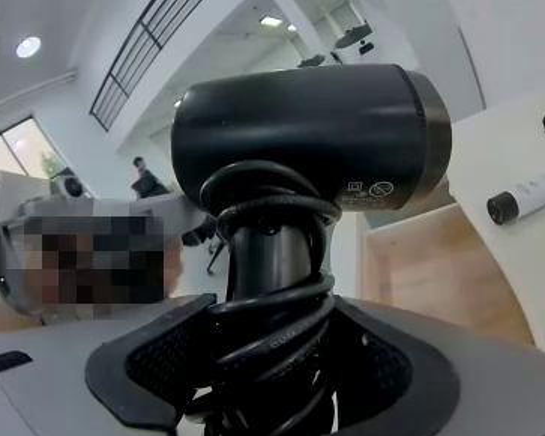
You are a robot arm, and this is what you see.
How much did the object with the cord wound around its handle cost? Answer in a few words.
Can't tell from the photo.
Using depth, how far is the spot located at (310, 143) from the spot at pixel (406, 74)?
0.064 metres
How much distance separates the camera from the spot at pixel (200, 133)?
0.097 metres
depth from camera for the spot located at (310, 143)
0.091 metres
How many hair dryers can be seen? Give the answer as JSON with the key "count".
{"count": 1}
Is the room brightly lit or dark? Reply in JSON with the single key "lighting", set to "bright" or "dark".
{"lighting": "bright"}
